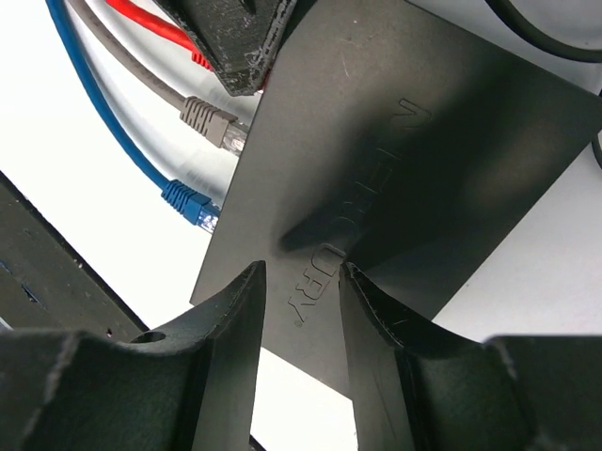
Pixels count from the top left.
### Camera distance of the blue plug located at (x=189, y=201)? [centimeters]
18.4 centimeters

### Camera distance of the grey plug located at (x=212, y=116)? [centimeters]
15.9 centimeters

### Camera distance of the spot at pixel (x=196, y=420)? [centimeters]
6.4 centimeters

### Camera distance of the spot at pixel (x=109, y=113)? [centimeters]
18.8 centimeters

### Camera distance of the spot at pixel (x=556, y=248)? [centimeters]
15.6 centimeters

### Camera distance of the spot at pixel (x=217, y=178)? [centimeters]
19.1 centimeters

